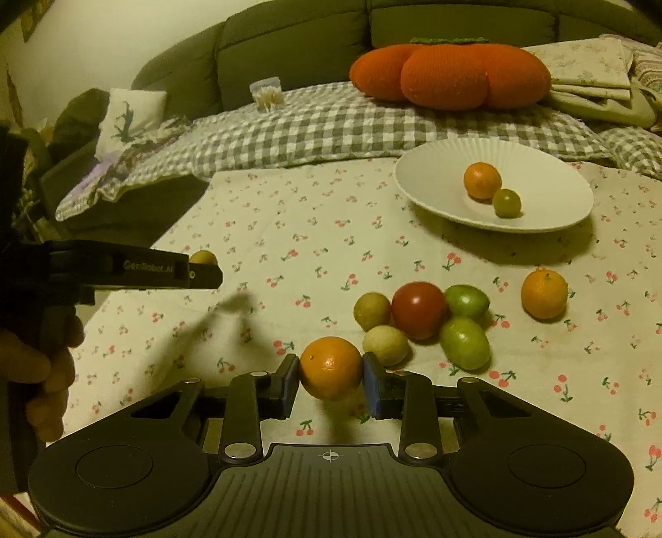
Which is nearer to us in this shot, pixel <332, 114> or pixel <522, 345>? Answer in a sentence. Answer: In the depth comparison of pixel <332, 114> and pixel <522, 345>, the closer one is pixel <522, 345>.
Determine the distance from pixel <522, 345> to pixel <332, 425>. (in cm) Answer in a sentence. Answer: The segment joining pixel <522, 345> and pixel <332, 425> has a length of 13.3 cm.
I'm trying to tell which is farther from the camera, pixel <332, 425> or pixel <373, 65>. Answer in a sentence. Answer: Depth comparison of pixel <332, 425> and pixel <373, 65>: the farther is pixel <373, 65>.
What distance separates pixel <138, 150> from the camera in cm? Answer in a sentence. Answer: The camera's distance to pixel <138, 150> comes out to 73.7 cm.
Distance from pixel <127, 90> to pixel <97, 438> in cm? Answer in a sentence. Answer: A string stretched from pixel <97, 438> to pixel <127, 90> would measure 153.4 cm.
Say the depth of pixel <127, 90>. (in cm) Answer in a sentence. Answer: Pixel <127, 90> appears at a camera distance of 94.0 cm.
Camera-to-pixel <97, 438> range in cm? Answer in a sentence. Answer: By my estimate, pixel <97, 438> is 4.9 cm from the camera.
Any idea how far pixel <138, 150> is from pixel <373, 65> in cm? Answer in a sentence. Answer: A straight line from pixel <138, 150> to pixel <373, 65> would be 74.2 cm long.
